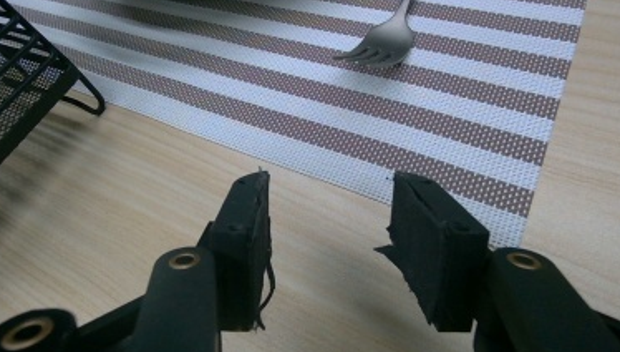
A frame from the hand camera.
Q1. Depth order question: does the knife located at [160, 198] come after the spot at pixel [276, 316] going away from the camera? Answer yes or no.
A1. I can't see the knife here.

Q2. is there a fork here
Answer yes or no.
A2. yes

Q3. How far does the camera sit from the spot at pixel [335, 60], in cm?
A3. 18.0 cm

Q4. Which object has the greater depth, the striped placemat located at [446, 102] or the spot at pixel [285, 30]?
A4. the spot at pixel [285, 30]

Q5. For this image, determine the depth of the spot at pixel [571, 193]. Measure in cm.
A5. 13.0 cm

